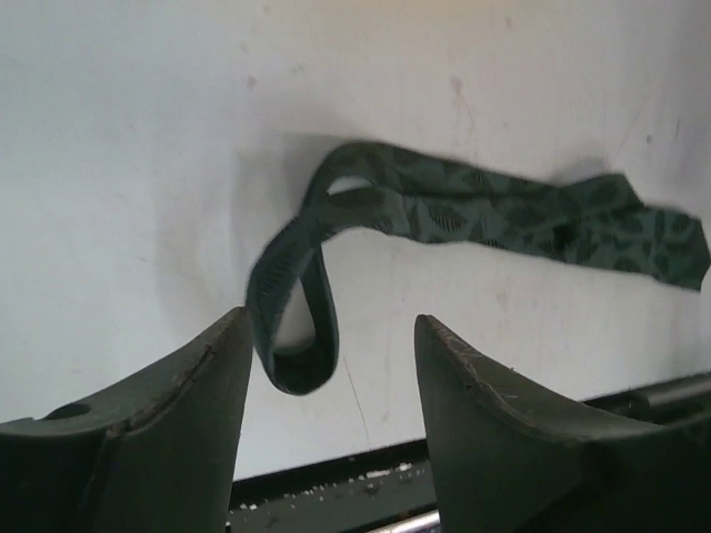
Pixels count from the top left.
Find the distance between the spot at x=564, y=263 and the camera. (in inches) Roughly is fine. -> about 16 in
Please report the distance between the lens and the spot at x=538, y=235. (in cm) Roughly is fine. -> about 39 cm
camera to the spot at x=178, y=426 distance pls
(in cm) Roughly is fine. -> about 8 cm
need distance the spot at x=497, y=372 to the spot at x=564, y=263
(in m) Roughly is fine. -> about 0.35 m
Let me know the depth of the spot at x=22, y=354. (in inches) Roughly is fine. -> about 9 in
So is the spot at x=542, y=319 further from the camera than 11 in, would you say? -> yes
